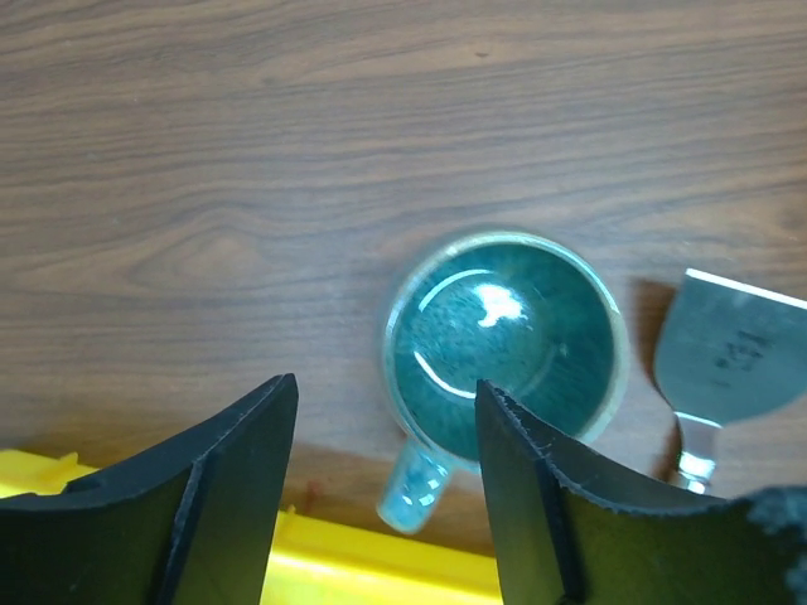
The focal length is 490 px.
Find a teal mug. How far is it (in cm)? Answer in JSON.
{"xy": [502, 308], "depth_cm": 25.3}
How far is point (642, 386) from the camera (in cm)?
26.4
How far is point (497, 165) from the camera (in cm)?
26.2
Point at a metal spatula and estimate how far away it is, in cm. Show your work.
Pixel: (733, 345)
Edges: (654, 369), (782, 405)
Span in pixels = √((782 - 654)² + (405 - 369)²) = 133 px
Actual span ≈ 6.8 cm
Depth = focal length · actual span / span in pixels = 490 · 6.8 / 133 = 25.1 cm
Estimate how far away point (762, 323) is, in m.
0.23
